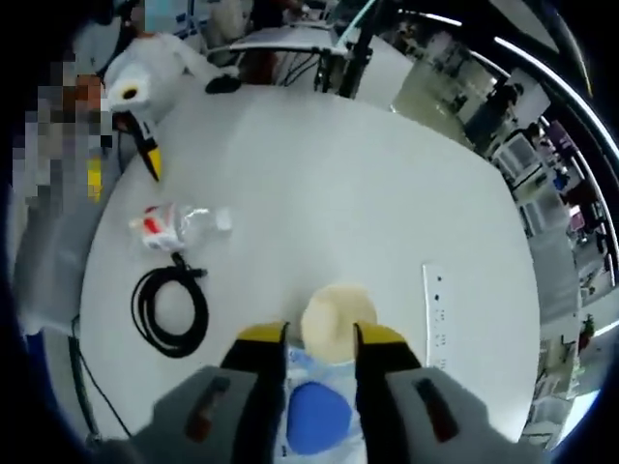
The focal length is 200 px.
| greater camera distance (the crushed bottle seen at (173, 223), the surface at (291, 292)) | The surface at (291, 292) |
| the white power strip seen at (435, 313) or the table seen at (367, 174) farther away | The table |
| depth of the cup seen at (337, 322) | 0.160m |
| the surface at (368, 172) or the surface at (234, 315) in front | The surface at (234, 315) |
| the surface at (280, 295) depth | 0.234m |
| front-most of the surface at (221, 126), the surface at (174, 283) | The surface at (174, 283) |
